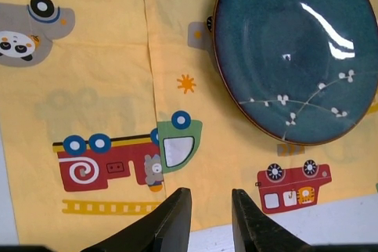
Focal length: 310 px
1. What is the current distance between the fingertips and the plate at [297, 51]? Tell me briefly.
Right now, the plate at [297, 51] is 10.1in from the gripper tips.
